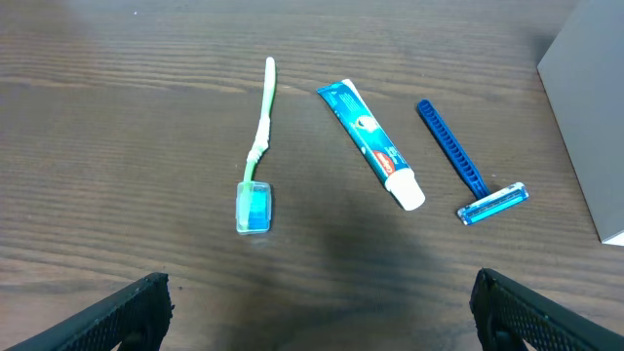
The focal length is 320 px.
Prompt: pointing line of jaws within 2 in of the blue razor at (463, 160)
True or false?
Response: false

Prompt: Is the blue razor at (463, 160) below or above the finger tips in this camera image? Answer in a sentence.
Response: The blue razor at (463, 160) appears above the finger tips in the camera image.

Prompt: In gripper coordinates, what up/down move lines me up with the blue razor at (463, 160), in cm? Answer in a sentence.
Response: The TCP, moving up or down in the gripper's frame to center on the blue razor at (463, 160), needs to go 2.2 cm down.

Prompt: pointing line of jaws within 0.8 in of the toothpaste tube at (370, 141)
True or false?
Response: false

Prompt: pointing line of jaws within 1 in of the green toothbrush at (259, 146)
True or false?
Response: false

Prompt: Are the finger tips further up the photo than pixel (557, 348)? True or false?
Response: True.

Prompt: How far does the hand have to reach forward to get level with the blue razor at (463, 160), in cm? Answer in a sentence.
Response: The approach depth from the fingertips to the blue razor at (463, 160) is about 14.9 cm.

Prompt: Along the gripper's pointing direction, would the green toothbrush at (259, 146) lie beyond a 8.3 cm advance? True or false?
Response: true

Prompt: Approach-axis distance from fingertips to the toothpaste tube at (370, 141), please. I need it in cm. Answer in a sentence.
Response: Moving straight along its axis, the tool tip reaches the level of the toothpaste tube at (370, 141) after 15.4 cm.

